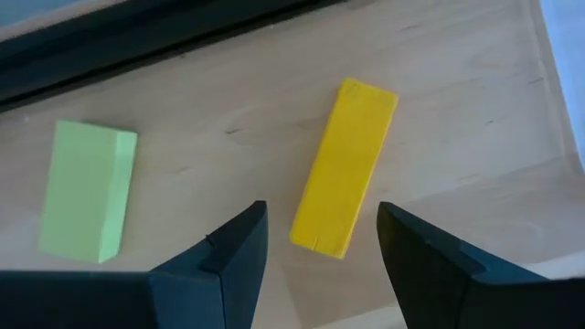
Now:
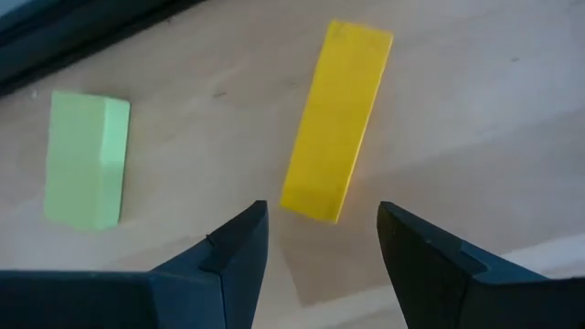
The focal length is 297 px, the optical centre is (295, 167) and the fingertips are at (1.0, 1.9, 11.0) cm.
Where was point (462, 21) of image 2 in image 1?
[453, 88]
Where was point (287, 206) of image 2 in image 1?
[296, 241]
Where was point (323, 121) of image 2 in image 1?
[335, 167]
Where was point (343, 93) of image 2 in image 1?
[354, 143]
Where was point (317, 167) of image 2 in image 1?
[328, 208]
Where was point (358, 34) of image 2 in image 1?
[369, 92]
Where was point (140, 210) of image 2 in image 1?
[140, 242]
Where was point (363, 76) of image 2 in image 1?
[372, 130]
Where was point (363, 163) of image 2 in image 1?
[366, 204]
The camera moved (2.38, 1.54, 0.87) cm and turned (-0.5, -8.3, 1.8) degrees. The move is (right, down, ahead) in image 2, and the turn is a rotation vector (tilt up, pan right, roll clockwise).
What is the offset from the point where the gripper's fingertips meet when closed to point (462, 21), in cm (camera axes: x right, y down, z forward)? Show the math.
In image 1: (453, 88)
Lens distortion: small
With the camera's turn undone = (453, 88) rotated by (0.5, 8.3, -1.8) degrees = (511, 71)
Parallax in y = 71 - 21 = 50 px
Pixels from centre = 71 - 167 = -96 px
Depth = (focal length * move down - pixels from centre * move ahead) / parallax = (297 * 1.54 - (-96) * 0.87) / 50 = (457.38 - (-83.52)) / 50 = 540.9 / 50 = 10.8 cm
Right of the camera: about 6.2 cm
Down from the camera: about -5.4 cm
Offset = (right, down, depth) - fingertips = (6.2, -5.4, 10.8) - (1.0, 1.9, 11.0) = (5.2, -7.3, -0.2) cm
Would closing now pinch that exact spot? no
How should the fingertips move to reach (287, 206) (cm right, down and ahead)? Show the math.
In image 1: (296, 241)
Lens distortion: small
With the camera's turn undone = (296, 241) rotated by (0.5, 8.3, -1.8) degrees = (342, 238)
Parallax in x = 342 - 287 = 55 px
Pixels from centre = 342 - 295 = 47 px
Depth = (focal length * move right - pixels from centre * move ahead) / parallax = (297 * 2.38 - 47 * 0.87) / 55 = (706.86 - 40.89) / 55 = 665.97 / 55 = 12.1 cm
Right of the camera = (x - centre x) * depth / focal length = (287 - 295) * 12.1 / 297 = -0.3 cm
Down from the camera = (y - centre y) * depth / focal length = (206 - 167) * 12.1 / 297 = 1.6 cm
Offset = (right, down, depth) - fingertips = (-0.3, 1.6, 12.1) - (1.0, 1.9, 11.0) = (-1.3, -0.3, 1.1) cm
Would closing now pinch that exact spot? maybe
